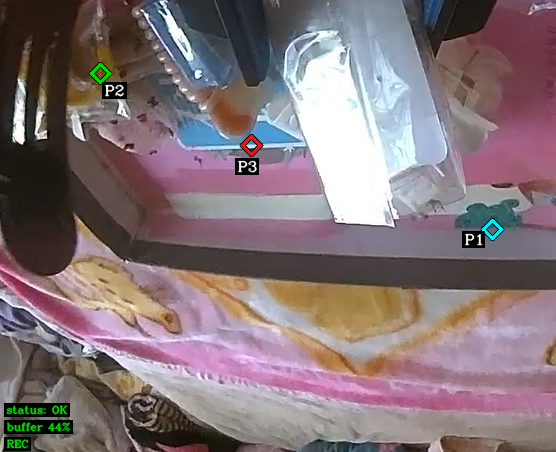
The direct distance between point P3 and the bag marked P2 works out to 8.8 cm.
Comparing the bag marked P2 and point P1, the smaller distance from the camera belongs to the bag marked P2.
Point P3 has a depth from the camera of 24.0 cm.
